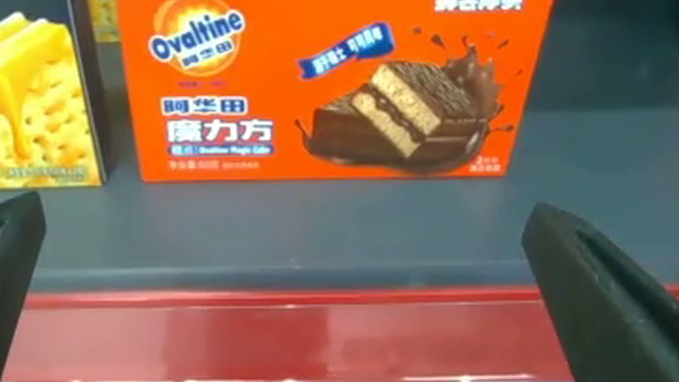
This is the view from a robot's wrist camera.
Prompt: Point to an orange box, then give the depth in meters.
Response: [339, 61], 0.272 m

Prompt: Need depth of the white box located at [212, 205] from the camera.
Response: I can't tell, because I don't see any white box.

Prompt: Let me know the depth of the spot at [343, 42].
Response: roughly 0.269 m

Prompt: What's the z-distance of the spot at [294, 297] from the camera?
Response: roughly 0.241 m

